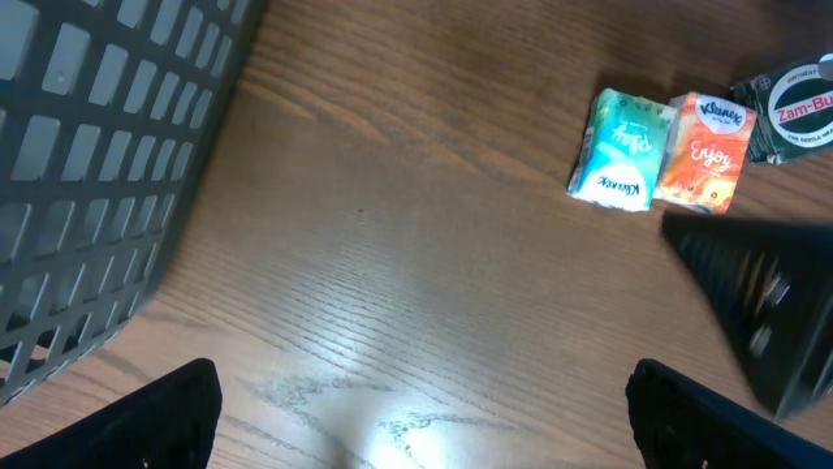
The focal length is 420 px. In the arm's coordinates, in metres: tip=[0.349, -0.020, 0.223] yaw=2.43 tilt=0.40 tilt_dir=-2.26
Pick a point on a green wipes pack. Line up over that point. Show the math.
Green wipes pack: pixel (788, 93)
Spot straight below the gripper: (422, 261)
Error right in the picture: about 0.248 m
Error up in the picture: about 0.123 m
Picture right, in the arm's axes = (cos(yaw), sin(yaw)) = (cos(2.43), sin(2.43)) = (-0.757, 0.653)
Picture up, in the arm's axes = (-sin(yaw), cos(yaw)) = (-0.653, -0.757)
Move = error right * picture right + error up * picture up = 0.248 * (-0.757, 0.653) + 0.123 * (-0.653, -0.757) = (-0.268, 0.069) m
Goal = tip + move = (0.349, -0.020) + (-0.268, 0.069) = (0.081, 0.049) m
Distance to move = sqrt((-0.268)^2 + 0.069^2) = 0.277 m
Lined up to begin with (within 0.02 m)? 0.277 >= 0.02, so no
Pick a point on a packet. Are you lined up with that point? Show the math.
Packet: pixel (626, 136)
Spot straight below the gripper: (422, 261)
Error right in the picture: about 0.135 m
Error up in the picture: about 0.091 m
Picture right, in the arm's axes = (cos(yaw), sin(yaw)) = (cos(2.43), sin(2.43)) = (-0.757, 0.653)
Picture up, in the arm's axes = (-sin(yaw), cos(yaw)) = (-0.653, -0.757)
Move = error right * picture right + error up * picture up = 0.135 * (-0.757, 0.653) + 0.091 * (-0.653, -0.757) = (-0.162, 0.019) m
Goal = tip + move = (0.349, -0.020) + (-0.162, 0.019) = (0.187, -0.001) m
Distance to move = sqrt((-0.162)^2 + 0.019^2) = 0.163 m
Lined up (within 0.02 m)? 0.163 >= 0.02, so no
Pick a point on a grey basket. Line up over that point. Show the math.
Grey basket: pixel (120, 69)
Spot straight below the gripper: (422, 261)
Error right in the picture: about -0.132 m
Error up in the picture: about 0.098 m
Picture right, in the arm's axes = (cos(yaw), sin(yaw)) = (cos(2.43), sin(2.43)) = (-0.757, 0.653)
Picture up, in the arm's axes = (-sin(yaw), cos(yaw)) = (-0.653, -0.757)
Move = error right * picture right + error up * picture up = -0.132 * (-0.757, 0.653) + 0.098 * (-0.653, -0.757) = (0.036, -0.160) m
Goal = tip + move = (0.349, -0.020) + (0.036, -0.160) = (0.385, -0.180) m
Distance to move = sqrt(0.036^2 + (-0.160)^2) = 0.164 m
Lined up to begin with (within 0.02 m)? 0.164 >= 0.02, so no
